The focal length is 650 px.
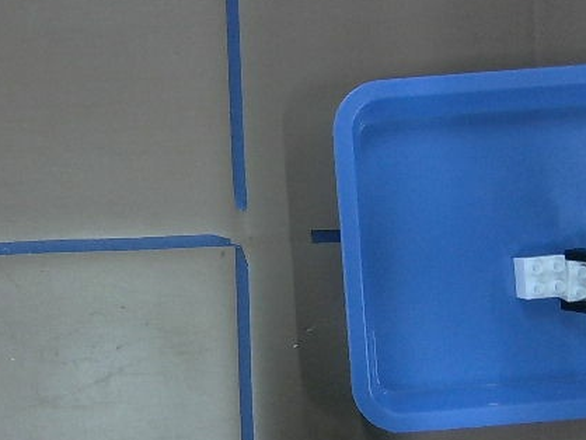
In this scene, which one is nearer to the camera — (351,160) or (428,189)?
(351,160)

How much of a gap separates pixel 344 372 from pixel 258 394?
7.1 cm

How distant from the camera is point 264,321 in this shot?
518mm

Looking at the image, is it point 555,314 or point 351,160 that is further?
point 555,314

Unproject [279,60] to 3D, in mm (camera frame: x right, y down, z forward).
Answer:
(-11, -126, 527)

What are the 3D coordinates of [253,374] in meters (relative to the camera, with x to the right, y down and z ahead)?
(-0.032, 0.124, 0.515)

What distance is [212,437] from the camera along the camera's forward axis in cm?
51.0

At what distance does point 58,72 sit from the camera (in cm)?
51.3

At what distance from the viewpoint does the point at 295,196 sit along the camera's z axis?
1.718ft

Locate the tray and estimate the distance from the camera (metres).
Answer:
[380, 398], 0.499 metres

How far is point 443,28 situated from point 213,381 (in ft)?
1.103

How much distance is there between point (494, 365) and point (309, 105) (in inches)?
10.04

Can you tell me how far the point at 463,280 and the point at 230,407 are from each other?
0.212 m

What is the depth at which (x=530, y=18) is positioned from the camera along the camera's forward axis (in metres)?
0.543

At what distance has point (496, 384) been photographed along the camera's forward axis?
52.8cm

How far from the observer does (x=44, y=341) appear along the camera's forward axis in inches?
19.82

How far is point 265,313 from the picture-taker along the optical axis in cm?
51.8
